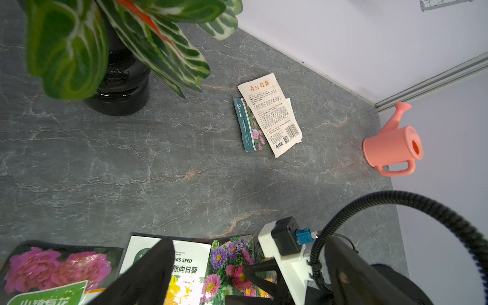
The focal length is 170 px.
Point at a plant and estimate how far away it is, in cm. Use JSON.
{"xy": [66, 33], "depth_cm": 6.8}
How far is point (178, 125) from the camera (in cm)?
30.5
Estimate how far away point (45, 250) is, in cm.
19.5
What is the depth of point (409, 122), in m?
0.639
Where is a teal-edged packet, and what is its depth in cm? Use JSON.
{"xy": [255, 141], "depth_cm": 36.6}
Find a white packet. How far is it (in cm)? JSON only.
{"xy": [261, 92], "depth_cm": 40.5}
